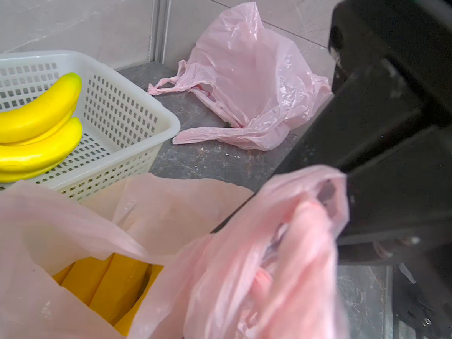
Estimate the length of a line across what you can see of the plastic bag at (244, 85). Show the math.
Real span ≈ 29.5 cm
Endpoints: (186, 143), (291, 41)
Span in pixels = sqrt((291 - 186)^2 + (143 - 41)^2) = 146 px
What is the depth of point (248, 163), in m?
0.518
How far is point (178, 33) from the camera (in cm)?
76.9
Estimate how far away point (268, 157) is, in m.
0.551
